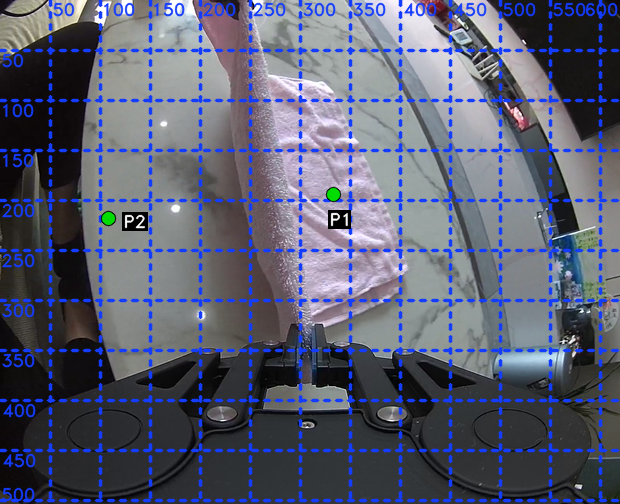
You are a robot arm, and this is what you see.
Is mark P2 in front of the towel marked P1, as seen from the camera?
yes
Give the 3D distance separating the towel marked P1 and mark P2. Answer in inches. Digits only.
10.1
